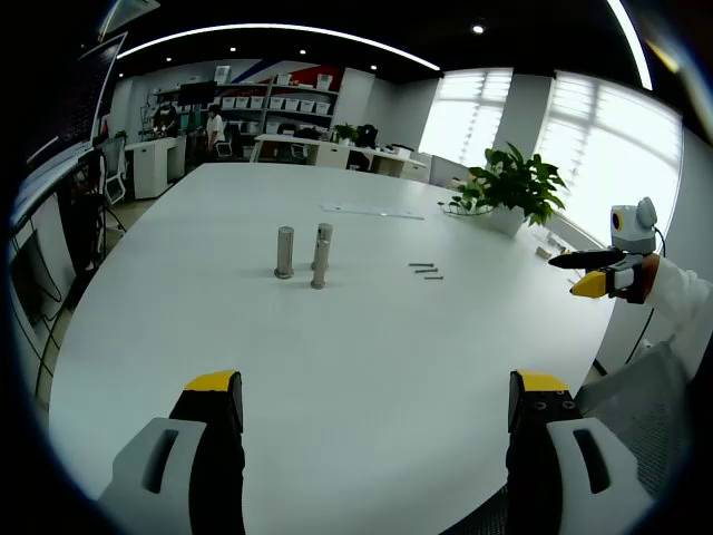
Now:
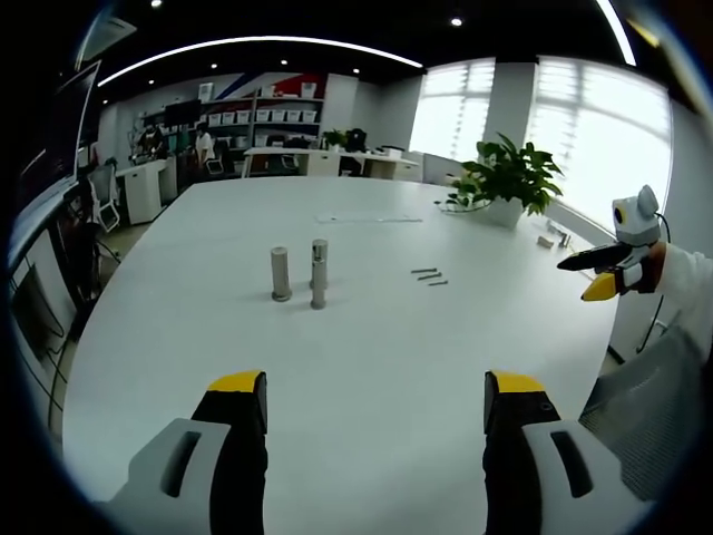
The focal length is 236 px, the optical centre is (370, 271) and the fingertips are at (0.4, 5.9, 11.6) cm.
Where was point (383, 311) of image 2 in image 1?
[381, 298]
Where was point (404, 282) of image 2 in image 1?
[403, 275]
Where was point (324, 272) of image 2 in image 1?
[326, 255]
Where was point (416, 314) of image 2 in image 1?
[411, 305]
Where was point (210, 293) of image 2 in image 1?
[214, 271]
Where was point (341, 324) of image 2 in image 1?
[338, 308]
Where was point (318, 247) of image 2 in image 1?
[323, 231]
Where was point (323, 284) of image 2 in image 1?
[324, 266]
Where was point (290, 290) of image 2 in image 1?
[292, 269]
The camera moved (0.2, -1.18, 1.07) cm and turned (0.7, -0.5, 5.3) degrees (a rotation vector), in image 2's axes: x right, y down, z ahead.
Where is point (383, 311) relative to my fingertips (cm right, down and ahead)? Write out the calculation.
In image 1: (381, 298)
Lens distortion: small
With the camera's turn undone = (381, 298) rotated by (-0.7, 0.5, -5.3) degrees = (386, 300)
Parallax in y = 300 − 311 = -11 px
Pixels from centre = 300 − 271 = 29 px
Depth = (focal length × move down − pixels from centre × move ahead) ÷ parallax = (236 × (-1.18) − 29 × 1.07) ÷ (-11) = (-278.48 − 31.03) ÷ (-11) = -309.51 ÷ (-11) = 28.1 cm
Right of the camera = (x − centre x) × depth ÷ focal length = (383 − 370) × 28.1 ÷ 236 = 1.5 cm
Down from the camera = (y − centre y) × depth ÷ focal length = (311 − 271) × 28.1 ÷ 236 = 4.8 cm
From the fingertips = (right, down, depth) − fingertips = (1.5, 4.8, 28.1) − (0.4, 5.9, 11.6) = (1.1, -1.1, 16.5) cm
Between the fingers? no
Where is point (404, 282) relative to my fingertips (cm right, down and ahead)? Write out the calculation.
In image 1: (403, 275)
Lens distortion: small
With the camera's turn undone = (403, 275) rotated by (-0.7, 0.5, -5.3) degrees = (405, 275)
Parallax in y = 275 − 282 = -7 px, too small to triangulate
Estimated depth ≈ 35.7 cm
Right of the camera = (x − centre x) × depth ÷ focal length = (404 − 370) × 35.7 ÷ 236 = 5.1 cm
Down from the camera = (y − centre y) × depth ÷ focal length = (282 − 271) × 35.7 ÷ 236 = 1.7 cm
From the fingertips = (right, down, depth) − fingertips = (5.1, 1.7, 35.7) − (0.4, 5.9, 11.6) = (4.7, -4.2, 24.1) cm
Between the fingers? no
